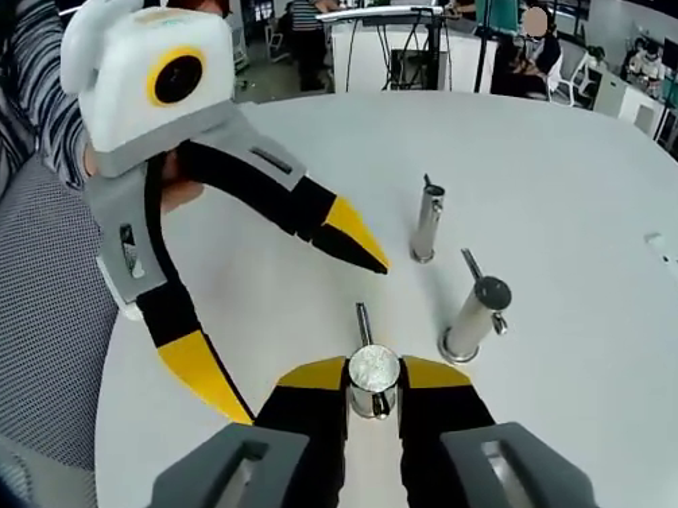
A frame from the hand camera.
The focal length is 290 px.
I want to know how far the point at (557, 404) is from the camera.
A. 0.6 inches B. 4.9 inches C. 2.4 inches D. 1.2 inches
B

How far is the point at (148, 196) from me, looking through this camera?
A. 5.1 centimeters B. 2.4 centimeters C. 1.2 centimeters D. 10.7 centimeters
D

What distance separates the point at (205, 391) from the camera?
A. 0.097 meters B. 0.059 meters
A

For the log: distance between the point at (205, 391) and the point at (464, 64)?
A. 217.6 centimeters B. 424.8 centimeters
A

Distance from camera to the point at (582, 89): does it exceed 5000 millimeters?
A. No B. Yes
A

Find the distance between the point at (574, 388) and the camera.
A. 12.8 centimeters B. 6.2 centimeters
A

